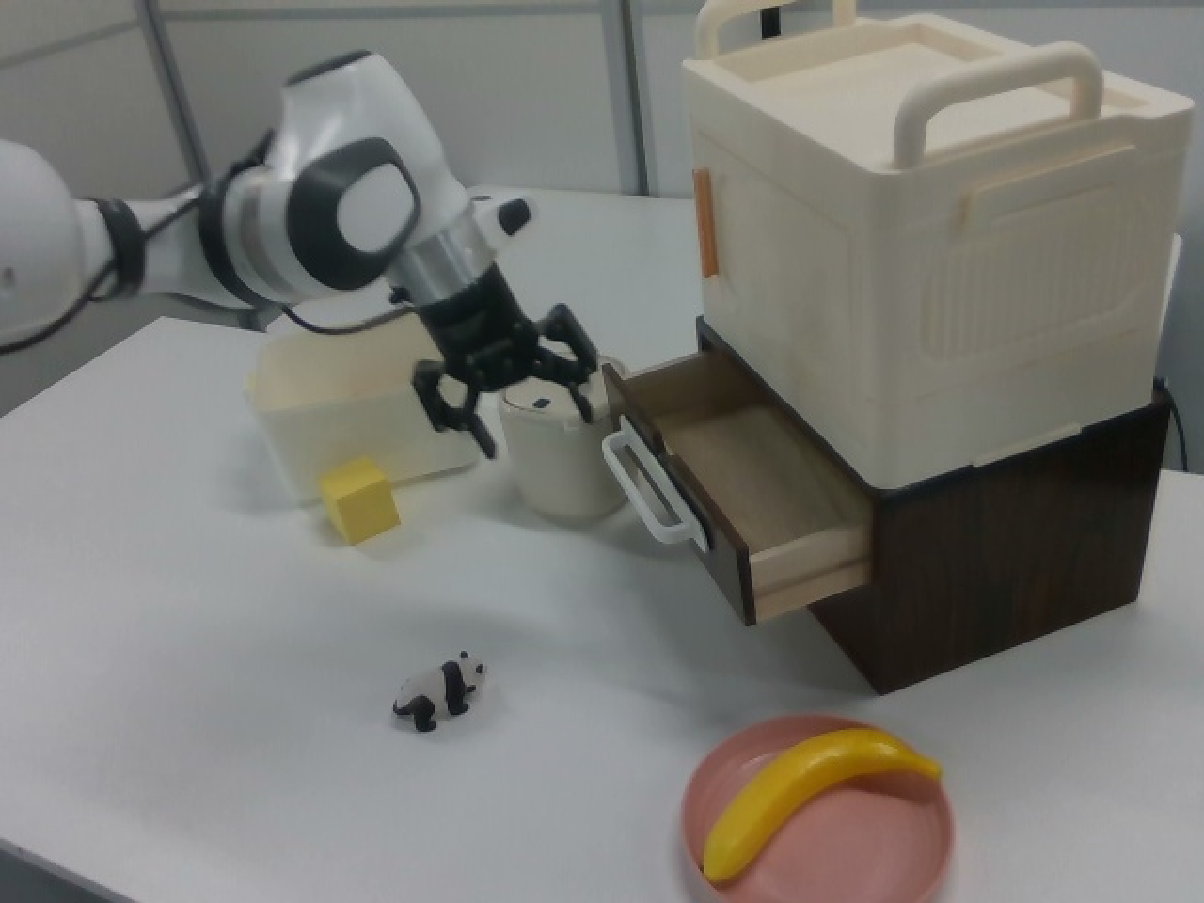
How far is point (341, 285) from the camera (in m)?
0.752
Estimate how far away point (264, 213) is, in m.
0.734
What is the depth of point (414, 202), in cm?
78.1
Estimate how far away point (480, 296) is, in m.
0.866
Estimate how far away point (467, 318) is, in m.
0.870
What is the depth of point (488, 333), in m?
0.880
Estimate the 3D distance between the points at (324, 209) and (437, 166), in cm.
12.0
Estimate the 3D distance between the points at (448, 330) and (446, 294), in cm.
2.9
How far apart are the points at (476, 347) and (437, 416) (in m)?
0.094
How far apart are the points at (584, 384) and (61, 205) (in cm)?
45.3
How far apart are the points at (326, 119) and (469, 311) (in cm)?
17.9
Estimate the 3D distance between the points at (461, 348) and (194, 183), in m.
0.224
